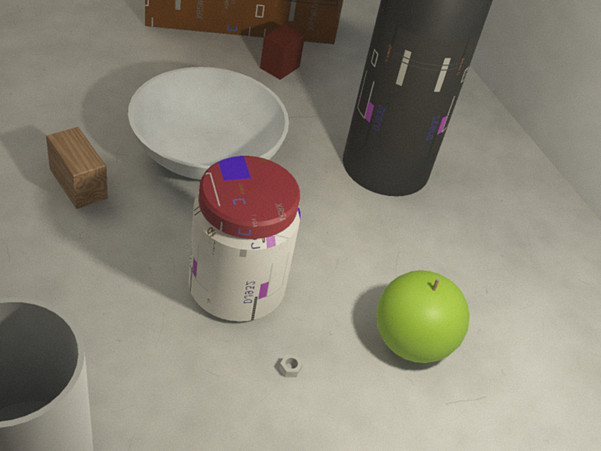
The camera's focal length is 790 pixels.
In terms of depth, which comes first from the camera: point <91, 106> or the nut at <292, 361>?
the nut at <292, 361>

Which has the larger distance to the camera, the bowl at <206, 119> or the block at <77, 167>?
the bowl

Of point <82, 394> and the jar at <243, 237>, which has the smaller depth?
point <82, 394>

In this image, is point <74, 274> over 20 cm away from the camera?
yes

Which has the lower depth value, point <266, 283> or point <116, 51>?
point <266, 283>

